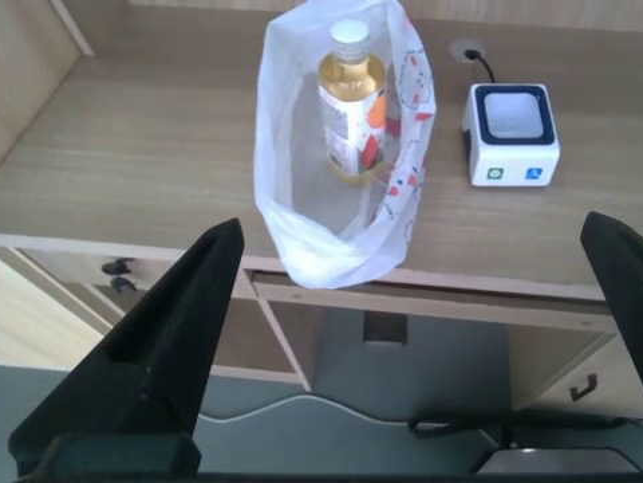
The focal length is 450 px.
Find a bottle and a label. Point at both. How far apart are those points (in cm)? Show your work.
Bottle: pixel (352, 78), depth ≈ 41.7 cm
Label: pixel (352, 120), depth ≈ 44.6 cm
Difference in the image plane ≈ 3.1 cm
Depth difference = 44.6 - 41.7 = 2.9 cm
Straight-line distance = √(difference in the image plane² + depth difference²) = √(3.1² + 2.9²) = 4.2 cm
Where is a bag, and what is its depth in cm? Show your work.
Location: (340, 223)
Edges: (255, 144), (427, 144)
Size in pixels = 427 - 255 = 172 px
Actual size ≈ 17.7 cm
Distance from the camera = focal length · actual size / size in pixels = 450 · 17.7 / 172 = 46.3 cm
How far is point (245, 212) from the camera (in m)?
0.508
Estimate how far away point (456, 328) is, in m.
1.169
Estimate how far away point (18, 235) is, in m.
0.494
